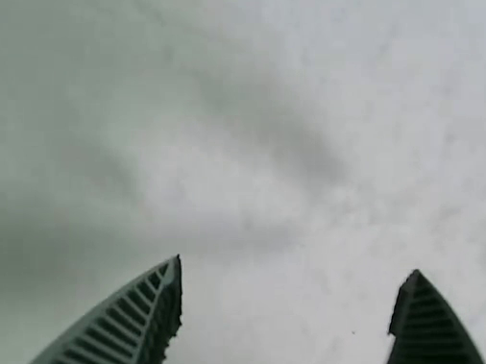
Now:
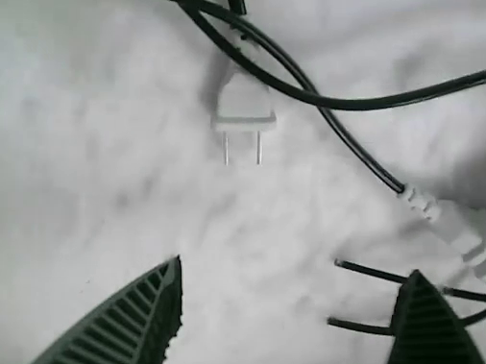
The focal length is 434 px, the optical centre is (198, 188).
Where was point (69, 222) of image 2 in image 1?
hidden
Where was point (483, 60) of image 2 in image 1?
out of view
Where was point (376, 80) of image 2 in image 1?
out of view
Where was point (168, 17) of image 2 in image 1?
out of view
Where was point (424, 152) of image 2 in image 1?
out of view
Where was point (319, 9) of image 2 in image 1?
out of view
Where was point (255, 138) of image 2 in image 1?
out of view
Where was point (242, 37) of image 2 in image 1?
out of view
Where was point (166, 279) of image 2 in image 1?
on the gripper
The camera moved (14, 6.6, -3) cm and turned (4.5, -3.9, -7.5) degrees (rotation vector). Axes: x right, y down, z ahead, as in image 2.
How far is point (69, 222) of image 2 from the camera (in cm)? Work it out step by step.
Same point in image 1: hidden, so can't triangulate
Estimated depth ≈ 18.8 cm
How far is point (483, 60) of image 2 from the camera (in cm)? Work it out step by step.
Same point in image 1: out of view, so can't triangulate
Estimated depth ≈ 14.3 cm
